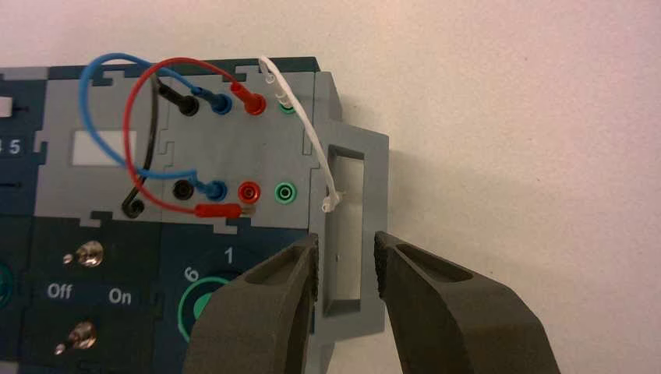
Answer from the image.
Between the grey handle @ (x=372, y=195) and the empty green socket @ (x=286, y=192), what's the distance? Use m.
0.053 m
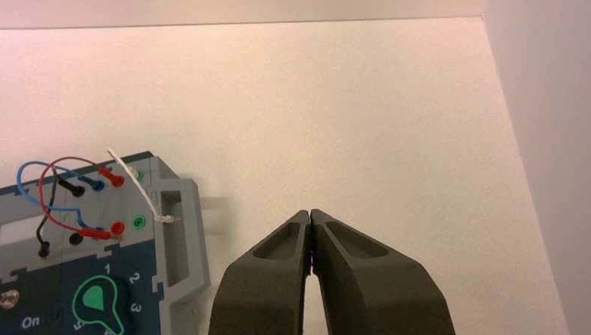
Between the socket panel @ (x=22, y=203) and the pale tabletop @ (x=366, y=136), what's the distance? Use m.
0.437 m
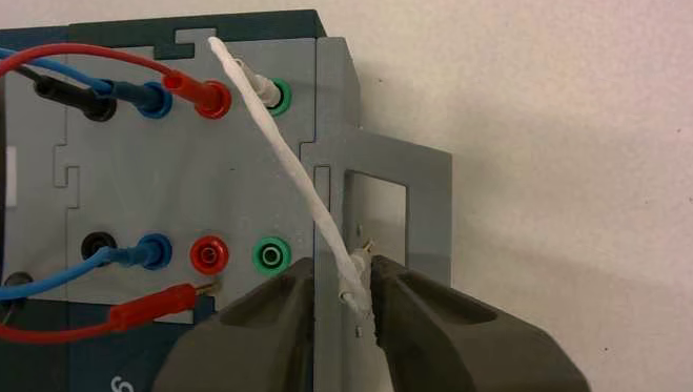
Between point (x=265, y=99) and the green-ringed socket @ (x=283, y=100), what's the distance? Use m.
0.011 m
